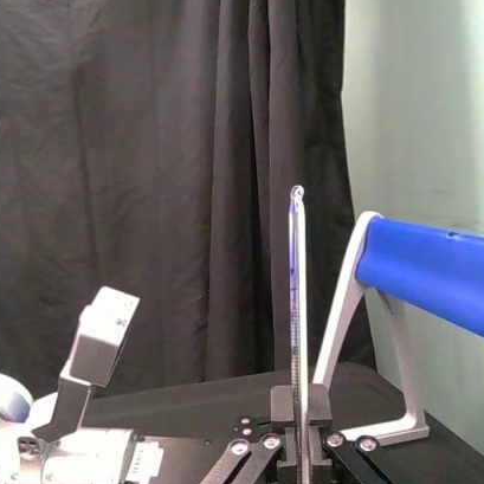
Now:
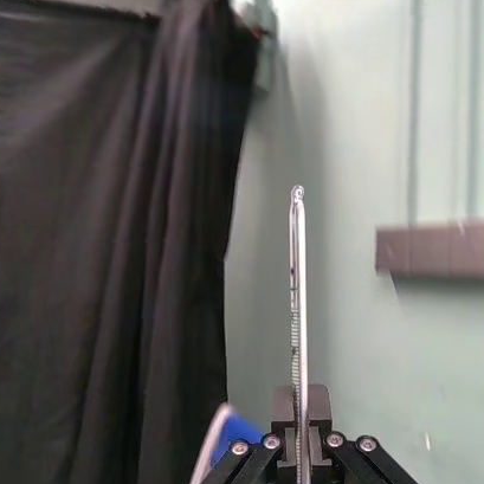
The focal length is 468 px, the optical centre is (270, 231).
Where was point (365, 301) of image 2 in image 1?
out of view
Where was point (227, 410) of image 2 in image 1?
[369, 210]
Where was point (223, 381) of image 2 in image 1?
[351, 228]
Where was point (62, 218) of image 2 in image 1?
[158, 73]
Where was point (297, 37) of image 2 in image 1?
out of view
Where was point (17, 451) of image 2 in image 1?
[155, 310]
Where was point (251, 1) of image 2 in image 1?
out of view
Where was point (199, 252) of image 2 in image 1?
[310, 82]
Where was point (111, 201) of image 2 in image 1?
[206, 44]
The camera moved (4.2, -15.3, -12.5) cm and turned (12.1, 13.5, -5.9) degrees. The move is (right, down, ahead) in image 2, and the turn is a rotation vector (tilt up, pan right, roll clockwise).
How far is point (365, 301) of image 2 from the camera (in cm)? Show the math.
Same point in image 1: out of view, so can't triangulate
Estimated depth: about 95.9 cm
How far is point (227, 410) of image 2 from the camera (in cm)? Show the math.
Same point in image 1: (369, 210)
Lens distortion: small
Corrected for the turn = (369, 210) rotated by (-12.1, -13.5, 5.9) degrees = (254, 314)
Shift in y = 314 - 410 = -96 px
Pixels from centre = 314 - 231 = 83 px
Depth = (focal length * move down - pixels from centre * move ahead) / shift = (468 * (-15.3) - 83 * (-12.5)) / (-96) = (-7160.4 - (-1037.5)) / (-96) = -6122.9 / (-96) = 63.8 cm
